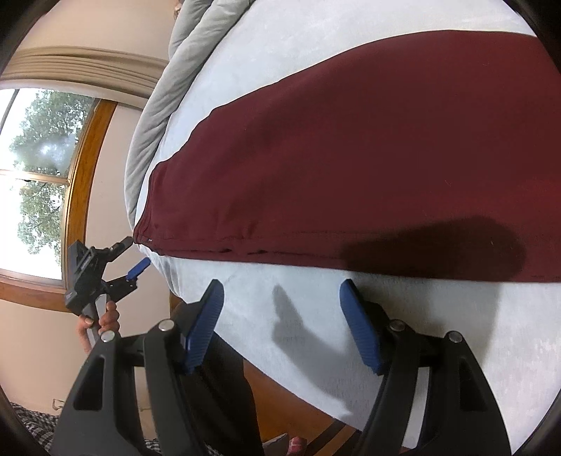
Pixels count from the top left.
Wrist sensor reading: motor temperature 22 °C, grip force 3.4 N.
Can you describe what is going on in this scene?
A piece of clothing is spread out on a surface covered with pale fabric, with dark gripper jaws in the foreground. On the left, a hand holds another dark gripper near the end of the clothing. A wood-framed window with greenery outside is in the background.
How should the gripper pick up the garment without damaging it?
Pinch a folded edge of the fabric gently and lift it slowly so it doesn't snag or stretch.
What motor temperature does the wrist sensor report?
The motor temperature is 22 °C.
Which one is more in the foreground, the surface at (391, 247) or the surface at (243, 267)?
The surface at (391, 247) is closest.
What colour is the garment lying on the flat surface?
Dark maroon
Tell me if the spot @ (351, 158) is nearer to the camera than 6.2cm. Yes or no?
no
